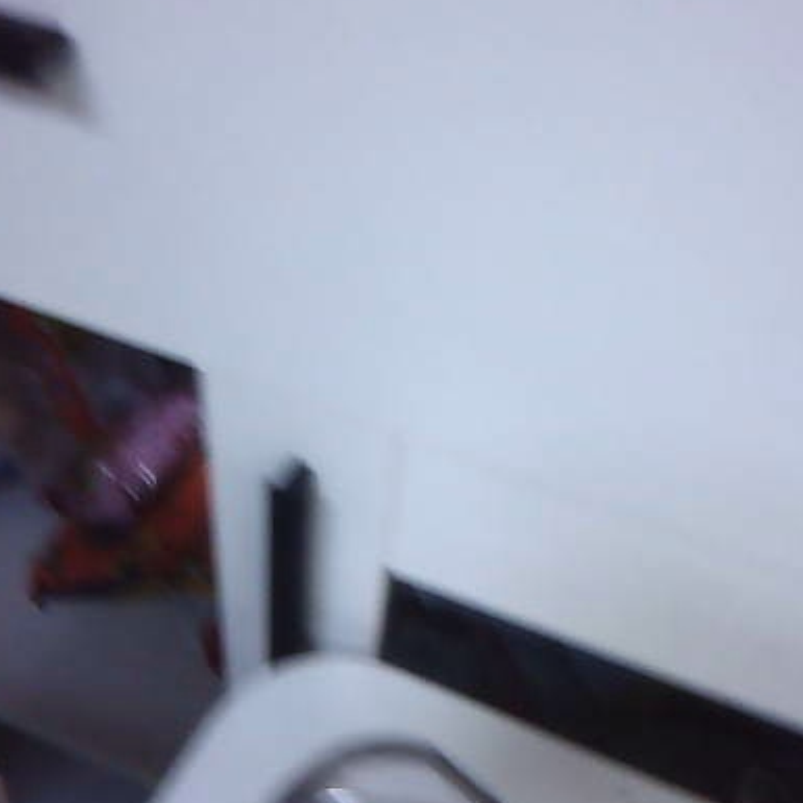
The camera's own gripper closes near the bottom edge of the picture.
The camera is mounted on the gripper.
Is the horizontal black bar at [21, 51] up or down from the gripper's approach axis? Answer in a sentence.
For pointing at the horizontal black bar at [21, 51], the required vertical shift in the tool frame is up.
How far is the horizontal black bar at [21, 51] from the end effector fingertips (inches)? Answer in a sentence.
The gap from the gripper tips to the horizontal black bar at [21, 51] is around 7.6in.
